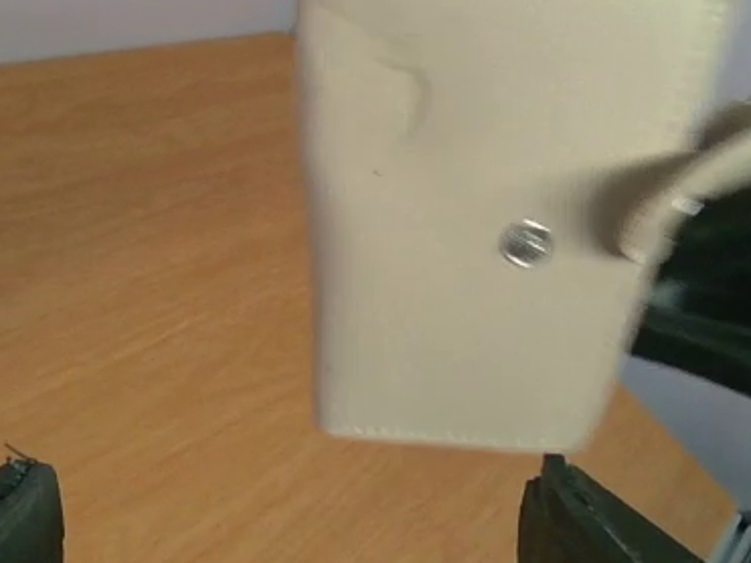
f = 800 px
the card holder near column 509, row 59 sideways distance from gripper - Right 3.8 cm.
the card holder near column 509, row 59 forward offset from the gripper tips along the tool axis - 6.9 cm.
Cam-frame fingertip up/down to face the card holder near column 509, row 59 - Up.
